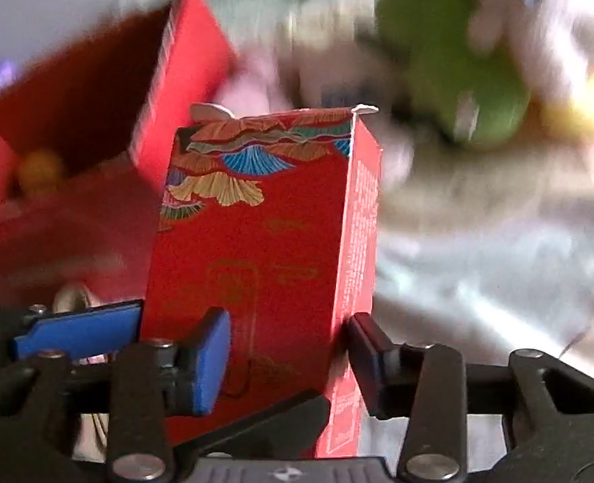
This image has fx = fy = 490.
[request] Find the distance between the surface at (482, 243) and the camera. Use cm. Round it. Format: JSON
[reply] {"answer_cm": 26}
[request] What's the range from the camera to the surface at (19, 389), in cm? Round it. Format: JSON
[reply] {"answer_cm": 7}
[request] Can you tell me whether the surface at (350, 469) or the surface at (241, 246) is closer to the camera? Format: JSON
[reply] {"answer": "surface at (350, 469)"}
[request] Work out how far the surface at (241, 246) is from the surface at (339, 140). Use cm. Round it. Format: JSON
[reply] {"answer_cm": 4}
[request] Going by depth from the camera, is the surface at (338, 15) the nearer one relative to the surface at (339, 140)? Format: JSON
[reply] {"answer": false}
